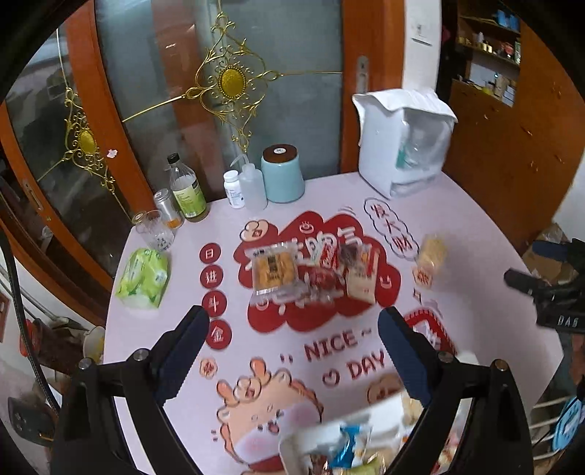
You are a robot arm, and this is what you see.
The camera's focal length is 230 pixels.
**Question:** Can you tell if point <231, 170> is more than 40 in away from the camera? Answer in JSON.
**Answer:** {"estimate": false}

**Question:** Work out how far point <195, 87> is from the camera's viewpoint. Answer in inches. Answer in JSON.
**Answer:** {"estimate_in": 15.9}

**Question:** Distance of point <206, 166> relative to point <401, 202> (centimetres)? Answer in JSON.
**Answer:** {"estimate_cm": 57.1}

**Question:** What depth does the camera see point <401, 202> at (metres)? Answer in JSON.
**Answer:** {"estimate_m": 0.584}

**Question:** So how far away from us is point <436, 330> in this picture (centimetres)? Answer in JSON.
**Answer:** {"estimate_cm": 35.3}

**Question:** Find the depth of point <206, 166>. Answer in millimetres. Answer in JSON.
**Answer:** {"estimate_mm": 587}

